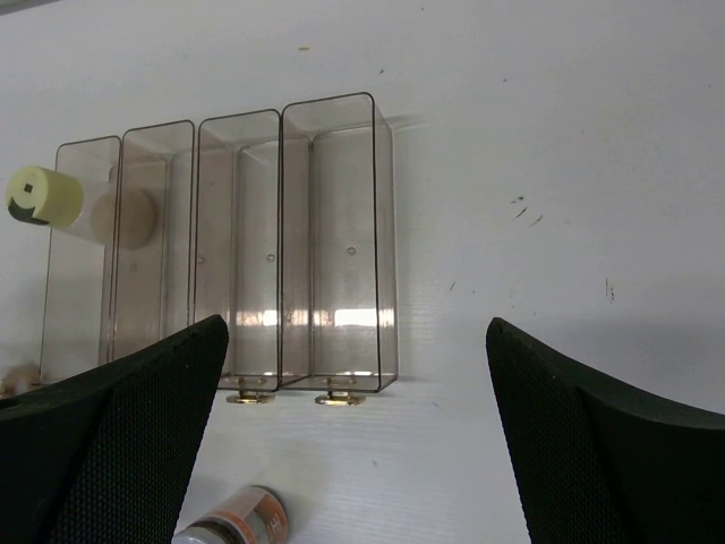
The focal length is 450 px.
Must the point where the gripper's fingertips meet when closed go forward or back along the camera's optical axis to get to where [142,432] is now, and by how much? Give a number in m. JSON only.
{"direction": "back", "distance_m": 0.054}

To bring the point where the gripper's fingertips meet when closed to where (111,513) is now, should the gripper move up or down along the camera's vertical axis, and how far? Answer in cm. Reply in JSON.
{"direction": "down", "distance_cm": 2.8}

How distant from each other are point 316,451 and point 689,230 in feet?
1.131

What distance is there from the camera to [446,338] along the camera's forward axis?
0.365 metres

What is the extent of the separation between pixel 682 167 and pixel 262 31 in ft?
1.308

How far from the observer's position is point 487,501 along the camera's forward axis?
1.129 feet

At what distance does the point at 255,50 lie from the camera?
17.52 inches

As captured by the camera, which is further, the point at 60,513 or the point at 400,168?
the point at 400,168

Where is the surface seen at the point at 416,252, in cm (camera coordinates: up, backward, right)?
(1.4, -38.0, 3.7)

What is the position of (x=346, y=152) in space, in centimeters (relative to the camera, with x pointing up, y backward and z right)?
(10.6, -40.6, -2.4)

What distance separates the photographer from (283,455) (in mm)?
393

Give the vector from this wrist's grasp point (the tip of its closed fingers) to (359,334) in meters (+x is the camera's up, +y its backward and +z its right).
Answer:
(-0.038, -0.236, -0.005)

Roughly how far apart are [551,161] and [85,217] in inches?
15.69

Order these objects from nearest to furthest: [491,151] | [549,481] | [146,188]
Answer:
[549,481] < [491,151] < [146,188]

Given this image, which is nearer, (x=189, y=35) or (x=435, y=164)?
(x=435, y=164)

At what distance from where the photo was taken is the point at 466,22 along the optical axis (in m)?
0.389

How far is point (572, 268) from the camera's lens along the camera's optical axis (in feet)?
1.132

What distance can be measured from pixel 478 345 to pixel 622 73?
0.245 meters

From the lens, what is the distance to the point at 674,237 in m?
0.328

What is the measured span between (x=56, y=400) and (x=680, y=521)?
9.9 centimetres

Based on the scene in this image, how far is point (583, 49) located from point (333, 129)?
0.221 meters

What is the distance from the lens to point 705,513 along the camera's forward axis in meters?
0.055

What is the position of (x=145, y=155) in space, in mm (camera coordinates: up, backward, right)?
(116, -453, -233)

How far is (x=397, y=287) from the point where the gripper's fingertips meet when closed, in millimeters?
233

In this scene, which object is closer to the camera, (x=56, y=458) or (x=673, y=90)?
(x=56, y=458)

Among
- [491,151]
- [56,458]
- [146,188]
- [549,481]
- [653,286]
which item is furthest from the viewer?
[146,188]

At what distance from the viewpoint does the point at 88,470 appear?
3.06 inches
